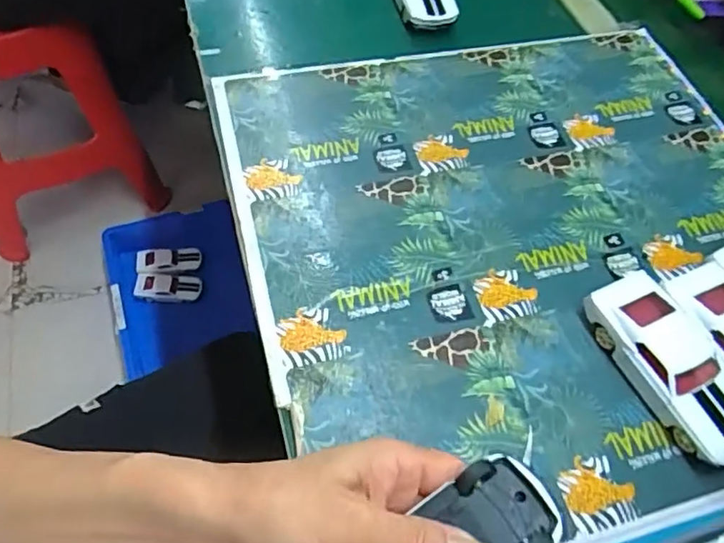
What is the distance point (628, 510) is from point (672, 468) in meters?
0.043

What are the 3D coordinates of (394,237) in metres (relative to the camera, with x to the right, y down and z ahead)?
(0.025, -0.026, 0.435)

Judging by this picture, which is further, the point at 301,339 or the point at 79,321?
the point at 79,321

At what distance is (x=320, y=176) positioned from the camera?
0.464 metres

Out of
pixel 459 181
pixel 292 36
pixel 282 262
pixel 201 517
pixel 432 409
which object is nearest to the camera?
pixel 201 517

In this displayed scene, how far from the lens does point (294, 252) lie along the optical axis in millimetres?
423

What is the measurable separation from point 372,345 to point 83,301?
102.5 cm

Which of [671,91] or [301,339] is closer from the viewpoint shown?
[301,339]

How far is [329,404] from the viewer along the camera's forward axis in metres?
0.365

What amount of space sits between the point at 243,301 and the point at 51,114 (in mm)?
888

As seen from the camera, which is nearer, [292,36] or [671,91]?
[671,91]

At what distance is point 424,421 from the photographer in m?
0.361

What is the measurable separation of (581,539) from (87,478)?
0.895ft

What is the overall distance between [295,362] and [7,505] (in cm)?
16.9

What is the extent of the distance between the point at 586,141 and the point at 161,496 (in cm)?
43.6

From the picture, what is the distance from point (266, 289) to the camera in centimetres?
40.1

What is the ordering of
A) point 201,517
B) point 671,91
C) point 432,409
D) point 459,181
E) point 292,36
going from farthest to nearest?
1. point 292,36
2. point 671,91
3. point 459,181
4. point 432,409
5. point 201,517

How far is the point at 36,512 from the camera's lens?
282 mm

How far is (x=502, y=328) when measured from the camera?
403 mm

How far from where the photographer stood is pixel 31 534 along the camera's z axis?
281 mm

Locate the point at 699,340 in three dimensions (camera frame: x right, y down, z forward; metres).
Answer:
(0.220, 0.045, 0.372)

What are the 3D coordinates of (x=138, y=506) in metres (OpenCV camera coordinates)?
(-0.106, 0.111, 0.274)

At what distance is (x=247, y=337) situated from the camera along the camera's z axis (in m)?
0.665
